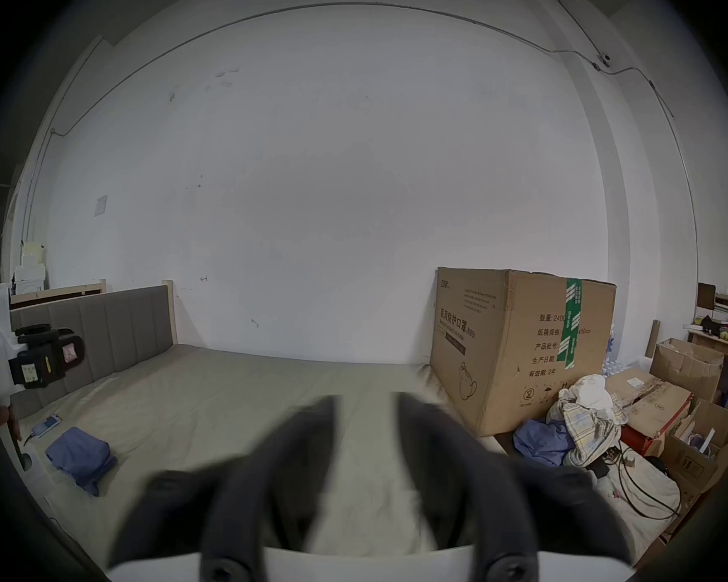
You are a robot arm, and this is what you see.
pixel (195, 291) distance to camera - 44.9 inches
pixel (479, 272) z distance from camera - 27.1 inches
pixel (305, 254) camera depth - 44.4 inches
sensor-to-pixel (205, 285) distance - 44.8 inches
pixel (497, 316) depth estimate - 22.1 inches
